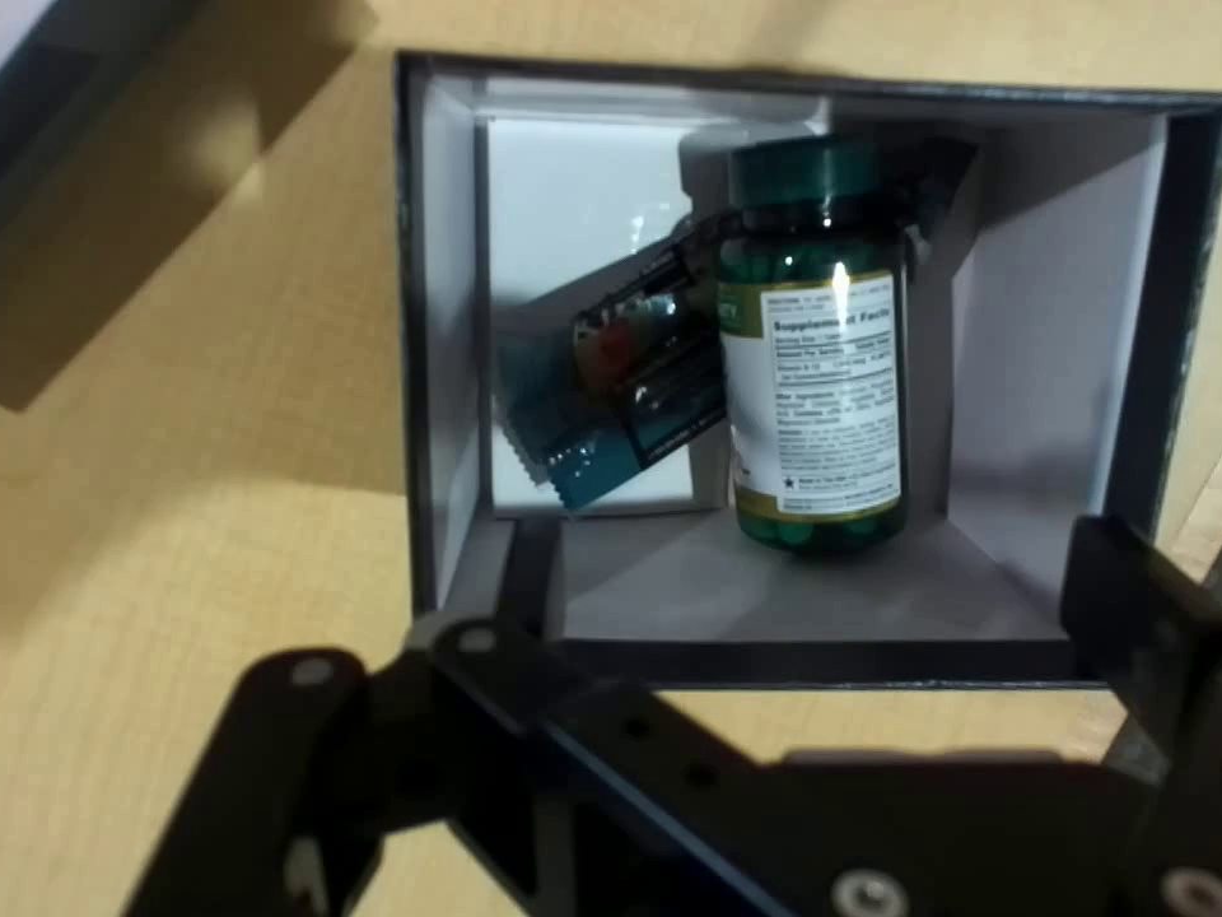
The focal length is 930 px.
For the bottle, the width is 1.8 inches.
Tip to tip, the bottle measures about 4.3 inches.
The bottle lies at roughly 9.4 inches from the camera.
